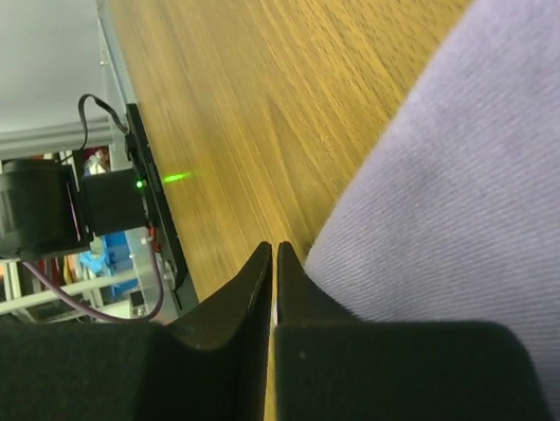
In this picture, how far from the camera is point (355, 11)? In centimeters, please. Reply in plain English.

Point (355, 11) sits 9.4 centimeters from the camera.

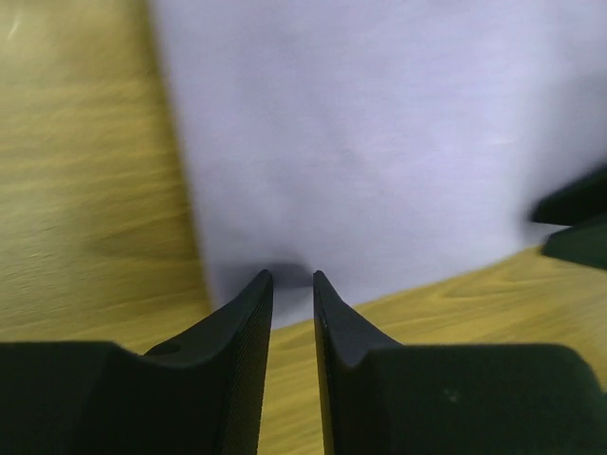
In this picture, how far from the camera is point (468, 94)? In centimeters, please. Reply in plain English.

Point (468, 94) sits 15.5 centimeters from the camera.

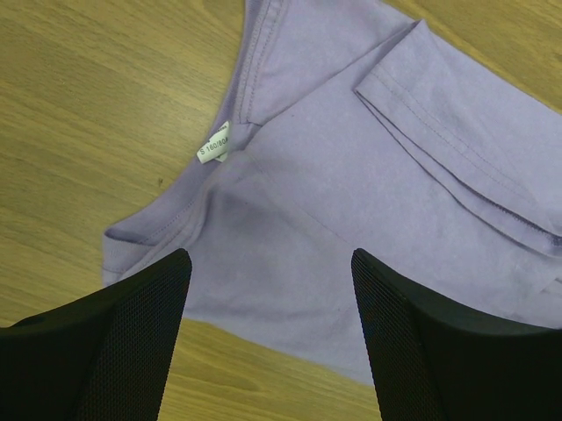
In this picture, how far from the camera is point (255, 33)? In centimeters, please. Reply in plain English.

Point (255, 33) sits 19.8 centimeters from the camera.

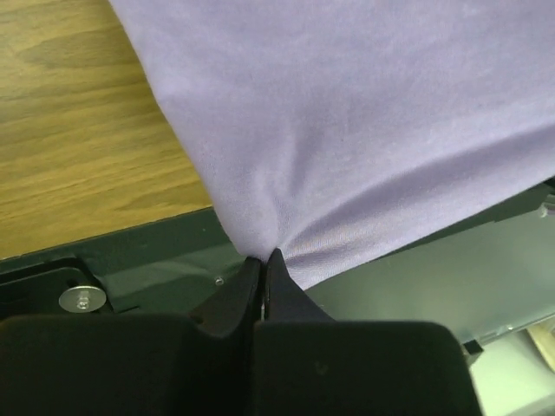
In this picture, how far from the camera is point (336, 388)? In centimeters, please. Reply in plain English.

Point (336, 388) sits 3.0 centimeters from the camera.

